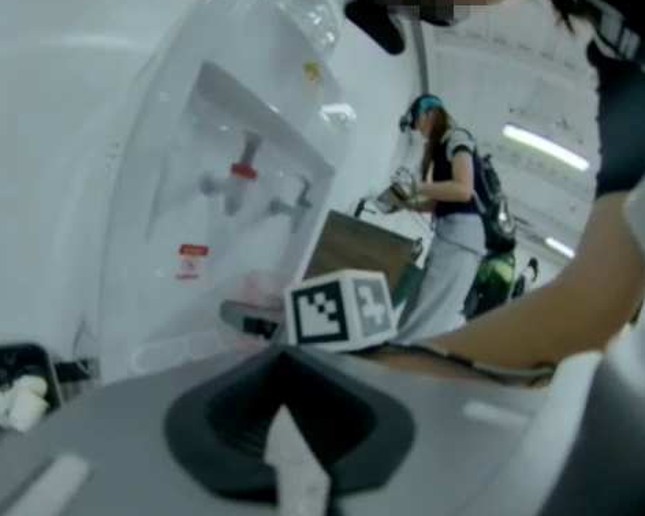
Q1. Depth ordering question: pixel (194, 157) in front of pixel (317, 81) relative to the camera?
A1. yes

Q2. Is pixel (355, 225) further away from the camera than pixel (310, 142)?
A2. yes

Q3. Report the depth value at pixel (212, 171). Measure in centimeters.
A3. Estimated at 17.4 centimeters.

Q4. What's the distance between pixel (153, 250) and pixel (355, 225), in centimeters?
A4. Around 92.5 centimeters, point to point.

Q5. How far is pixel (153, 250) from me, looking through this camera, in centimeters?
A5. It's about 15.0 centimeters away.

Q6. If I drew a straight line from pixel (310, 142) to pixel (317, 81), how long would it be, in centimeters?
A6. Roughly 7.5 centimeters in a straight line.

Q7. How far from the camera would you say pixel (383, 295) is, in centimeters?
A7. About 21.6 centimeters.

